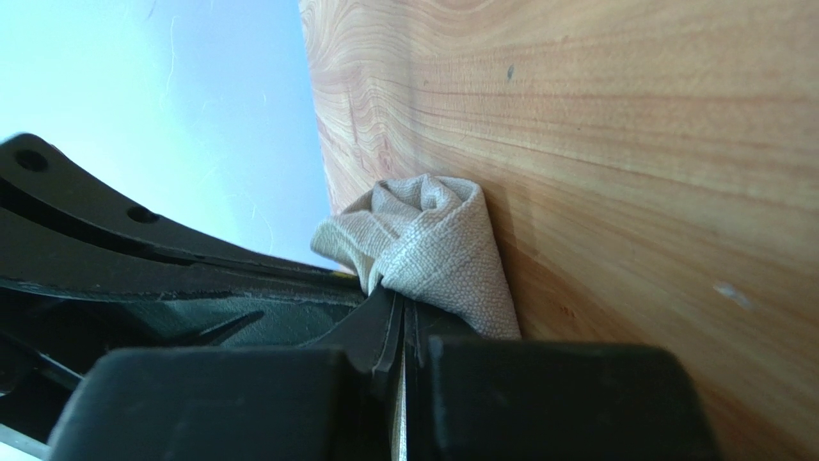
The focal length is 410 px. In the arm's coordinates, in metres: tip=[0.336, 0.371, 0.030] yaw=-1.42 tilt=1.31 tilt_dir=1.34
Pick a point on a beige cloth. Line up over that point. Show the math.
Beige cloth: pixel (411, 235)
Going straight down, the gripper lands at: (402, 276)
Gap right in the picture: about 0.032 m
Gap up in the picture: about 0.036 m
Picture right, in the arm's axes = (cos(yaw), sin(yaw)) = (cos(-1.42), sin(-1.42)) = (0.150, -0.989)
Picture up, in the arm's axes = (-sin(yaw), cos(yaw)) = (0.989, 0.150)
Move = gap right * picture right + gap up * picture up = 0.032 * (0.150, -0.989) + 0.036 * (0.989, 0.150) = (0.040, -0.026) m
New position = tip + move = (0.336, 0.371) + (0.040, -0.026) = (0.376, 0.345) m
Distance to move = sqrt(0.040^2 + (-0.026)^2) = 0.048 m
Lined up to begin with (within 0.02 m)? 0.048 >= 0.02, so no
